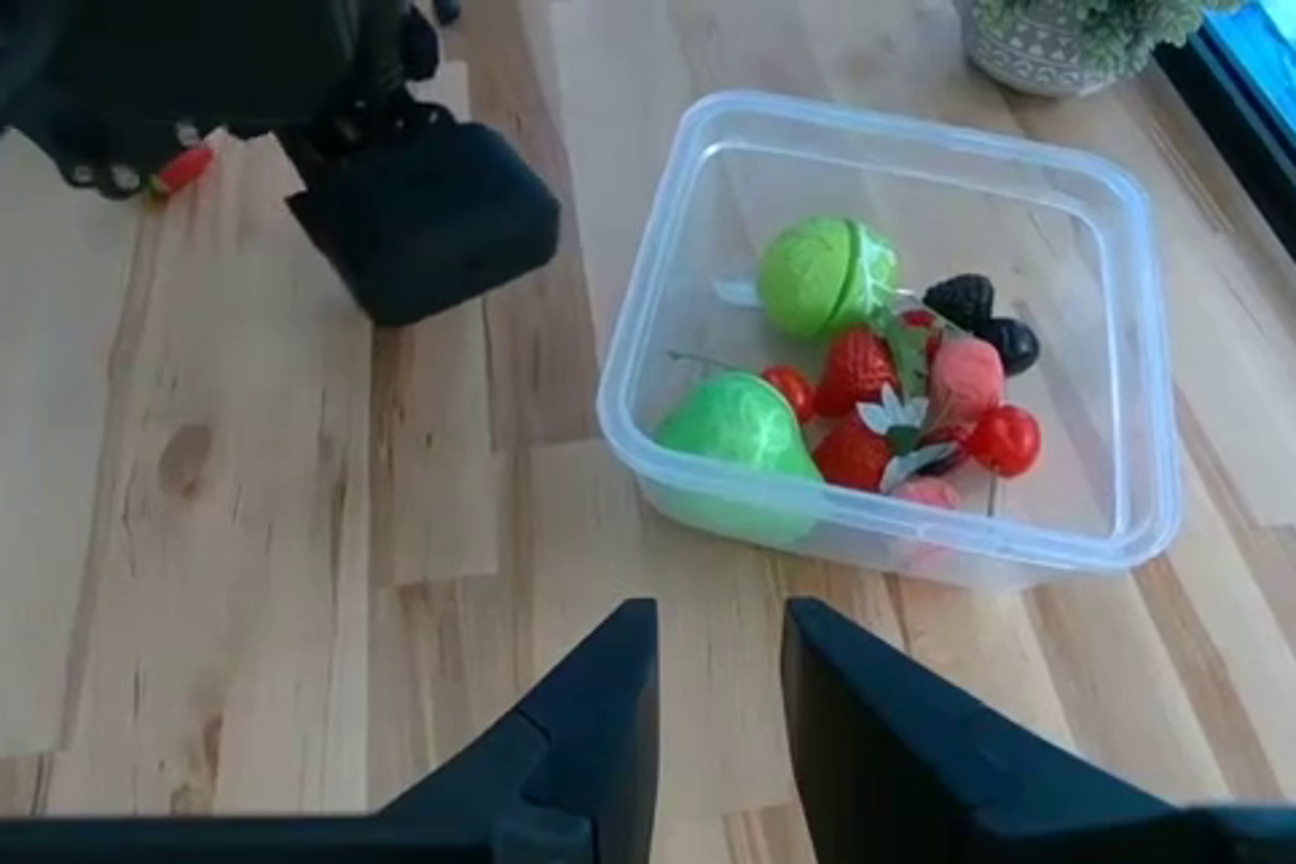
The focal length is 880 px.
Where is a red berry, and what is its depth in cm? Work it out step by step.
Position in the image: (1004, 444)
Endpoints: (988, 469), (1027, 411)
Apparent size = √((1027 - 988)² + (469 - 411)²) = 70 px
True size ≈ 2.5 cm
Distance from the camera = focal length · true size / apparent size = 880 · 2.5 / 70 = 31.4 cm
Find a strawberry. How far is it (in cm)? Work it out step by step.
Position in the image: (857, 376)
Endpoints: (816, 387), (888, 351)
Apparent size = √((888 - 816)² + (387 - 351)²) = 80 px
True size ≈ 2.8 cm
Distance from the camera = focal length · true size / apparent size = 880 · 2.8 / 80 = 30.8 cm
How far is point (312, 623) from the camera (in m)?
0.28
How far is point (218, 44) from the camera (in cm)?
19.8
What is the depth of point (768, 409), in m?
0.28
